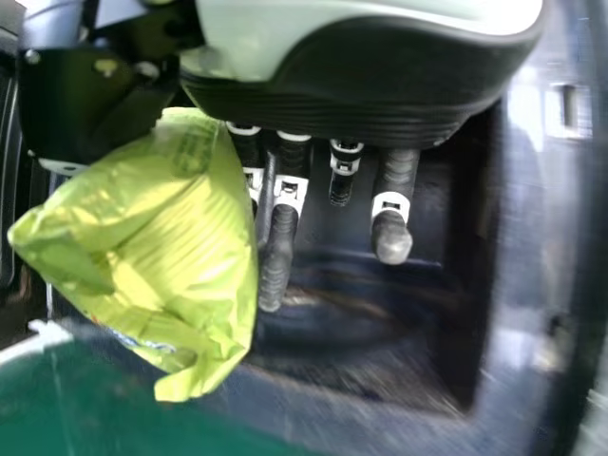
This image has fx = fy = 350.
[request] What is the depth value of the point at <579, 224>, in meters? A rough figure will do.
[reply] 0.11 m
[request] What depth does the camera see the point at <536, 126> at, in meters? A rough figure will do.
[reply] 0.12 m
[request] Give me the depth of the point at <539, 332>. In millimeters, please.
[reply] 117 mm
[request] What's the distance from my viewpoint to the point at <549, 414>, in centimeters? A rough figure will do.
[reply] 11 cm
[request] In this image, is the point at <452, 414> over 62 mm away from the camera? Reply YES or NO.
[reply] YES
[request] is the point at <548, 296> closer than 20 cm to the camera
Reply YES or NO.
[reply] YES
